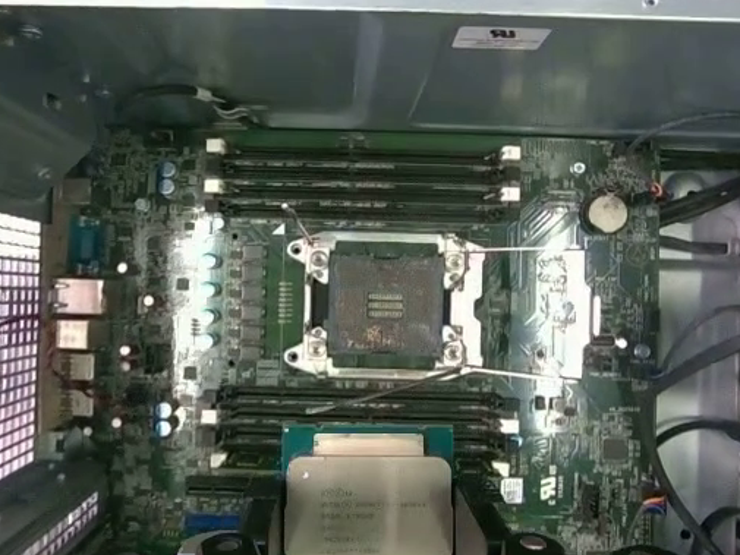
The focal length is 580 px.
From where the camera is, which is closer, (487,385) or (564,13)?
(564,13)

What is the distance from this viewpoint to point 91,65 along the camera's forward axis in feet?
0.712

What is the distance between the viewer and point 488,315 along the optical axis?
308mm

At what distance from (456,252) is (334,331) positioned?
75 mm

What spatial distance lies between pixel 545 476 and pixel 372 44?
0.761ft

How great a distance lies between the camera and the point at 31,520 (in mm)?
226

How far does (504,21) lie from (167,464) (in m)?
0.260

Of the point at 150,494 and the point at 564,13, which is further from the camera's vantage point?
the point at 150,494

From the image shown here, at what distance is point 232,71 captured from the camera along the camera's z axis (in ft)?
0.767

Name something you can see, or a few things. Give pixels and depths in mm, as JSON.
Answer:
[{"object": "cpu", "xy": [368, 513], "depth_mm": 145}, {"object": "open socket", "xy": [383, 305], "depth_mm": 302}]

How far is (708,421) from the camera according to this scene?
31.7cm

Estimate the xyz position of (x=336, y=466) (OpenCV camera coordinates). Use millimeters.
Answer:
(-9, 47, 145)

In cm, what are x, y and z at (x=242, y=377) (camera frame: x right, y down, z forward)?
(-6.7, 5.2, 30.1)

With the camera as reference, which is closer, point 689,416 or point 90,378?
point 90,378

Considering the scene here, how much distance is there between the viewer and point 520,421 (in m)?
0.308

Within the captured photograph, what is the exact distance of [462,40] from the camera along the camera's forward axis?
20.0 cm

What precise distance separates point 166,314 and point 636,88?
0.799ft

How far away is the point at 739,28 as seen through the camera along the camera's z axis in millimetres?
169
